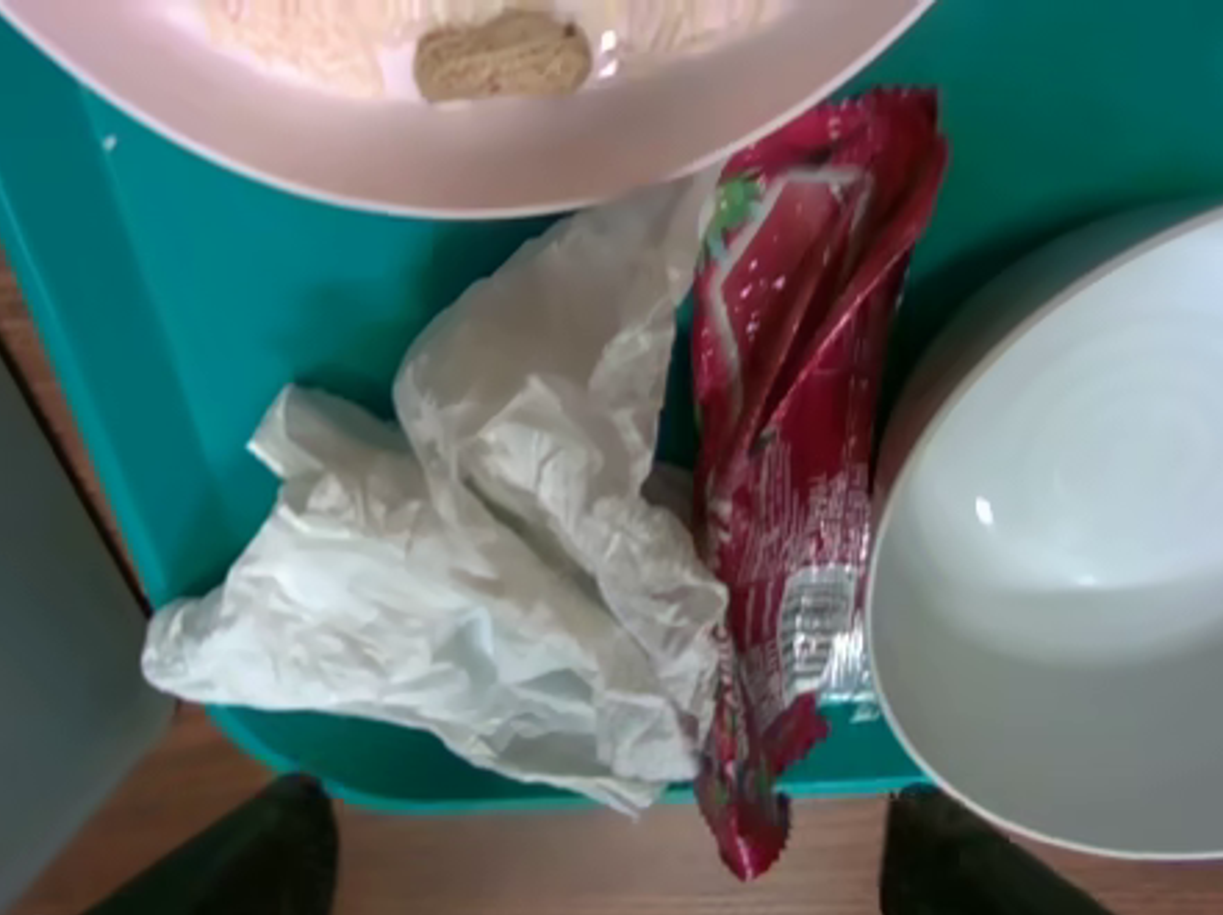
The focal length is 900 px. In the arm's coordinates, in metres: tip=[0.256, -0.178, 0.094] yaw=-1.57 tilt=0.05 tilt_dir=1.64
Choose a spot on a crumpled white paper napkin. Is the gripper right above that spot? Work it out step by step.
Crumpled white paper napkin: at (475, 558)
Spot straight below the gripper: (627, 544)
Error right in the image ≈ -0.027 m
Error up in the image ≈ -0.008 m
Image right, in the arm's axes = (cos(yaw), sin(yaw)) = (cos(-1.57), sin(-1.57)) = (0.001, -1.000)
Image up, in the arm's axes = (-sin(yaw), cos(yaw)) = (1.000, 0.001)
Move = error right × image right + error up × image up = -0.027 × (0.001, -1.000) + (-0.008) × (1.000, 0.001) = (-0.008, 0.027) m
New position = tip + move = (0.256, -0.178) + (-0.008, 0.027) = (0.248, -0.151) m
Length of the move = √((-0.008)² + 0.027²) = 0.028 m
Lined up (within 0.02 m)? 0.028 ≥ 0.02, so no
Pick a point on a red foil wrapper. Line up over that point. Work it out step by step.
Red foil wrapper: at (791, 472)
Spot straight below the gripper: (627, 544)
Error right in the image ≈ 0.030 m
Error up in the image ≈ 0.002 m
Image right, in the arm's axes = (cos(yaw), sin(yaw)) = (cos(-1.57), sin(-1.57)) = (0.001, -1.000)
Image up, in the arm's axes = (-sin(yaw), cos(yaw)) = (1.000, 0.001)
Move = error right × image right + error up × image up = 0.030 × (0.001, -1.000) + 0.002 × (1.000, 0.001) = (0.002, -0.030) m
New position = tip + move = (0.256, -0.178) + (0.002, -0.030) = (0.258, -0.208) m
Length of the move = √(0.002² + (-0.030)²) = 0.030 m
Already lined up (within 0.02 m)? 0.030 ≥ 0.02, so no
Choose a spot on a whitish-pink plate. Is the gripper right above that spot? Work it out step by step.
Whitish-pink plate: at (420, 162)
Spot straight below the gripper: (627, 544)
Error right in the image ≈ -0.036 m
Error up in the image ≈ 0.056 m
Image right, in the arm's axes = (cos(yaw), sin(yaw)) = (cos(-1.57), sin(-1.57)) = (0.001, -1.000)
Image up, in the arm's axes = (-sin(yaw), cos(yaw)) = (1.000, 0.001)
Move = error right × image right + error up × image up = -0.036 × (0.001, -1.000) + 0.056 × (1.000, 0.001) = (0.056, 0.036) m
New position = tip + move = (0.256, -0.178) + (0.056, 0.036) = (0.312, -0.142) m
Length of the move = √(0.056² + 0.036²) = 0.067 m
Lined up (within 0.02 m)? 0.067 ≥ 0.02, so no
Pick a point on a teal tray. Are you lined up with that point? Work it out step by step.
Teal tray: at (59, 309)
Spot straight below the gripper: (627, 544)
Error right in the image ≈ -0.106 m
Error up in the image ≈ 0.030 m
Image right, in the arm's axes = (cos(yaw), sin(yaw)) = (cos(-1.57), sin(-1.57)) = (0.001, -1.000)
Image up, in the arm's axes = (-sin(yaw), cos(yaw)) = (1.000, 0.001)
Move = error right × image right + error up × image up = -0.106 × (0.001, -1.000) + 0.030 × (1.000, 0.001) = (0.030, 0.106) m
New position = tip + move = (0.256, -0.178) + (0.030, 0.106) = (0.286, -0.072) m
Length of the move = √(0.030² + 0.106²) = 0.110 m
Lined up (within 0.02 m)? 0.110 ≥ 0.02, so no
